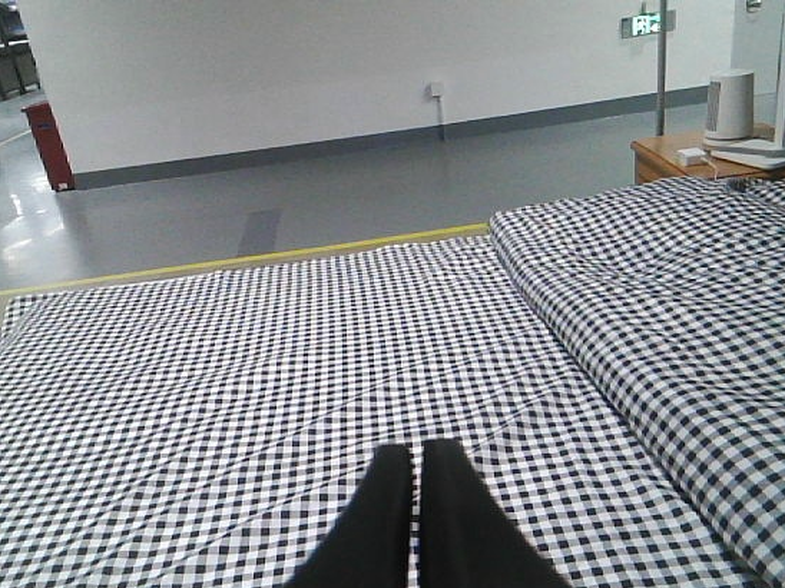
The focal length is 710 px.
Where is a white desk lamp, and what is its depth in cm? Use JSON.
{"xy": [758, 153], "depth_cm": 179.9}
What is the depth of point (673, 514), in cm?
72.7
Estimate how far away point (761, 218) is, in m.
1.20
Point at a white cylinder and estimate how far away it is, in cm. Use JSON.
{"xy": [729, 100], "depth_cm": 191.0}
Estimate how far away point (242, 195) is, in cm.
411.4
